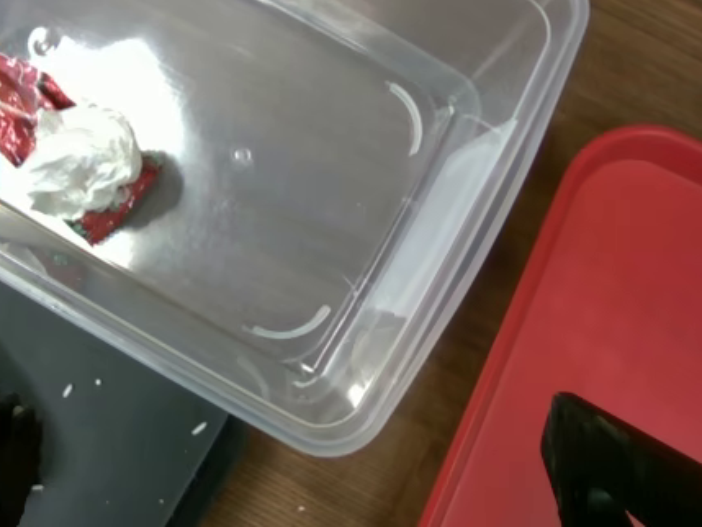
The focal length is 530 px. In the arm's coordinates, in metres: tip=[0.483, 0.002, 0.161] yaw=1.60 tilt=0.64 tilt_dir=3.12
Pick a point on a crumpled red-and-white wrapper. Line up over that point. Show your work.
Crumpled red-and-white wrapper: pixel (46, 144)
Spot straight below the gripper: (274, 365)
Gap right in the picture ≈ -0.097 m
Gap up in the picture ≈ 0.093 m
Picture right, in the arm's axes = (cos(yaw), sin(yaw)) = (cos(1.60), sin(1.60)) = (-0.029, 1.000)
Picture up, in the arm's axes = (-sin(yaw), cos(yaw)) = (-1.000, -0.029)
Move = gap right × picture right + gap up × picture up = -0.097 × (-0.029, 1.000) + 0.093 × (-1.000, -0.029) = (-0.090, -0.100) m
Target = tip + move = (0.483, 0.002) + (-0.090, -0.100) = (0.393, -0.098) m
Distance to move = √((-0.090)² + (-0.100)²) = 0.135 m
Already lined up (within 0.02 m)? 0.135 ≥ 0.02, so no
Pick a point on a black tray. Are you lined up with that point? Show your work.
Black tray: pixel (135, 419)
Spot straight below the gripper: (274, 365)
Gap right in the picture ≈ -0.066 m
Gap up in the picture ≈ -0.026 m
Picture right, in the arm's axes = (cos(yaw), sin(yaw)) = (cos(1.60), sin(1.60)) = (-0.029, 1.000)
Picture up, in the arm's axes = (-sin(yaw), cos(yaw)) = (-1.000, -0.029)
Move = gap right × picture right + gap up × picture up = -0.066 × (-0.029, 1.000) + (-0.026) × (-1.000, -0.029) = (0.028, -0.065) m
Target = tip + move = (0.483, 0.002) + (0.028, -0.065) = (0.511, -0.063) m
Distance to move = √(0.028² + (-0.065)²) = 0.071 m
Lined up (within 0.02 m)? 0.071 ≥ 0.02, so no
